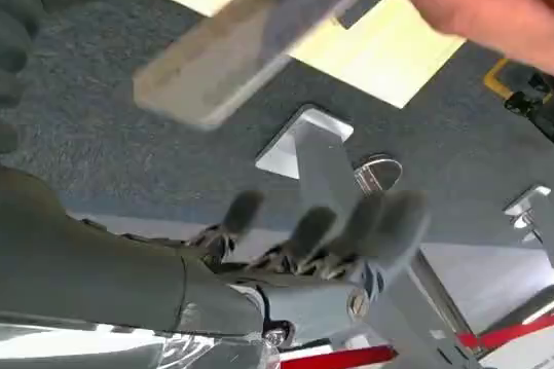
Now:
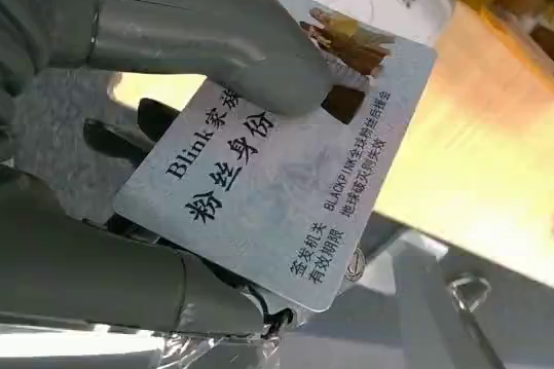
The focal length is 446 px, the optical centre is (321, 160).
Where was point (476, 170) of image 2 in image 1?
out of view
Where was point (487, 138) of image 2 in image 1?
out of view
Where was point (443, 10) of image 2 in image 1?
out of view
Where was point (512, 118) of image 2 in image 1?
out of view
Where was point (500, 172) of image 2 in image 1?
out of view
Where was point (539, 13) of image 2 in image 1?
out of view
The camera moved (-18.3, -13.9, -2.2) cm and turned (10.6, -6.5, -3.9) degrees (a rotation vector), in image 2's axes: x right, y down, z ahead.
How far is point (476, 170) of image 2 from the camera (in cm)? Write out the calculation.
Match in image 1: out of view, so can't triangulate
Estimated depth ≈ 35.4 cm
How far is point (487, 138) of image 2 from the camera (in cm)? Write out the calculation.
Match in image 1: out of view, so can't triangulate
Estimated depth ≈ 33.5 cm
